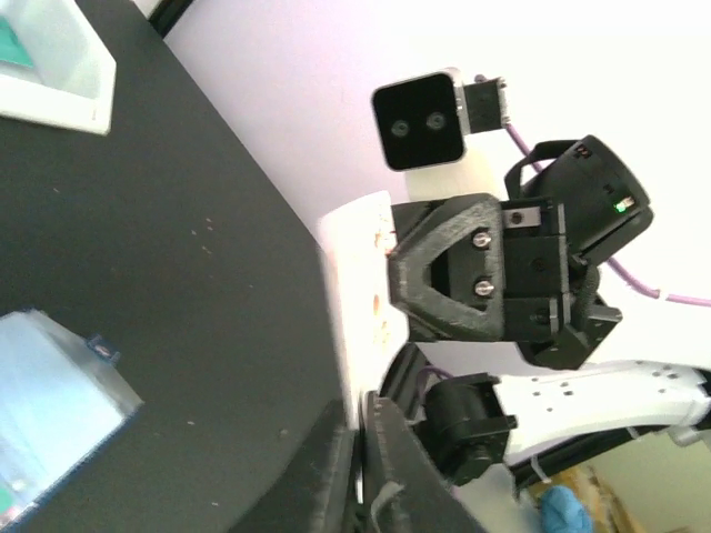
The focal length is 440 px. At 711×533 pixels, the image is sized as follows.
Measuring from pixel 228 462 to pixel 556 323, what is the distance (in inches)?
10.52

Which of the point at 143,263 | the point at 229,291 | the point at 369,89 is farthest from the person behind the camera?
the point at 369,89

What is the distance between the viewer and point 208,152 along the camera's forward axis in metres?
0.604

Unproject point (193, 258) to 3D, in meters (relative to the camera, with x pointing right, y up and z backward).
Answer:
(-0.167, 0.012, -0.448)

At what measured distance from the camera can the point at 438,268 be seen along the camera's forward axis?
19.6 centimetres

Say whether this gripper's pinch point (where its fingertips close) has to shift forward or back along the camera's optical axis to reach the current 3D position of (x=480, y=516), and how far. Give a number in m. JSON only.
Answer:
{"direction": "back", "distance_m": 0.045}

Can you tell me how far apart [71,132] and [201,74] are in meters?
0.431

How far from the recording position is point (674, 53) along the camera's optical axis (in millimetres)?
579

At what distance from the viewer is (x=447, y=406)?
41.9cm

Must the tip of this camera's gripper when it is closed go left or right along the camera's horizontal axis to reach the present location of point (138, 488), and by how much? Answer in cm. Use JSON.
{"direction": "left", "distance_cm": 13.9}

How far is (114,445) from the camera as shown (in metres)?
0.277

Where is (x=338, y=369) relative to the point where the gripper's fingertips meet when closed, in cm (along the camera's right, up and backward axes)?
(-2.3, -8.9, -43.9)

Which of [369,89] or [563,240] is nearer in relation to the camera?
[563,240]

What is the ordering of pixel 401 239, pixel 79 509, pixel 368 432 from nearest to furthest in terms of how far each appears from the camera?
pixel 368 432
pixel 401 239
pixel 79 509

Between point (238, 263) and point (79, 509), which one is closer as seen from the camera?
point (79, 509)

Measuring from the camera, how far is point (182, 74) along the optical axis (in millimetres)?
688

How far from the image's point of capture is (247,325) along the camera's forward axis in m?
0.451

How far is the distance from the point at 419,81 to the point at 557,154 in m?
0.125

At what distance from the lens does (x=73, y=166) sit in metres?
0.392

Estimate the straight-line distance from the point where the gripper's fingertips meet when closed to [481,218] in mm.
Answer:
113

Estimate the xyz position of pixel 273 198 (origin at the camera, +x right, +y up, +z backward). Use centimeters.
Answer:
(-12.9, 11.2, -68.0)

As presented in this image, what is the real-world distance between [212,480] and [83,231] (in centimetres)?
22.6

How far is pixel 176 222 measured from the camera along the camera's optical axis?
1.506 ft

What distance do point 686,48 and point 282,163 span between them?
61.2 centimetres

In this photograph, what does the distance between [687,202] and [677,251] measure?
0.070 m

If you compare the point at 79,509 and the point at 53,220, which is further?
the point at 53,220

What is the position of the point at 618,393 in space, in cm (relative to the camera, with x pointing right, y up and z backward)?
(24.9, -11.8, -41.0)
